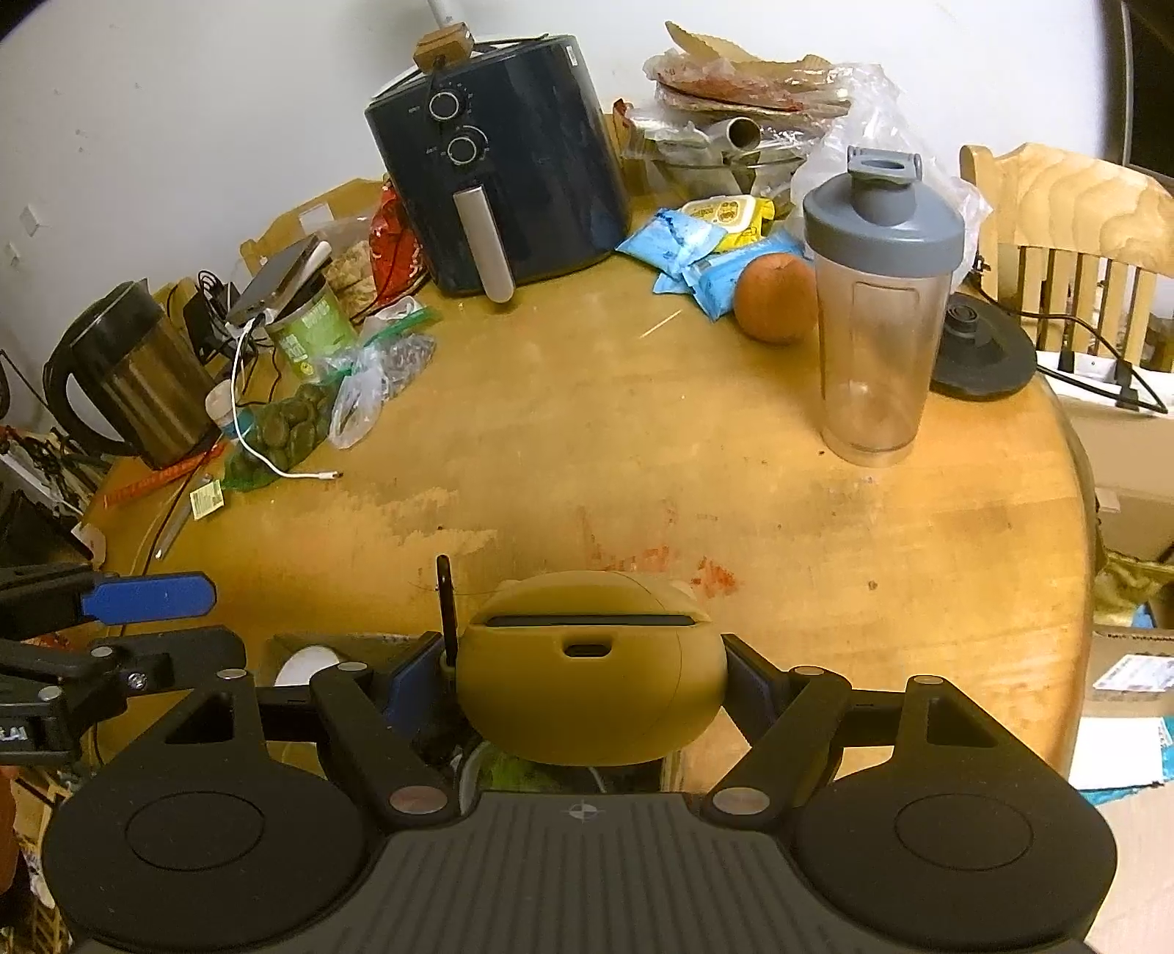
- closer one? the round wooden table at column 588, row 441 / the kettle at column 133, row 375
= round wooden table
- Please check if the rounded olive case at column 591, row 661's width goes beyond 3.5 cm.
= Yes
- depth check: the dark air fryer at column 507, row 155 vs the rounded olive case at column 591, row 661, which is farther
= dark air fryer
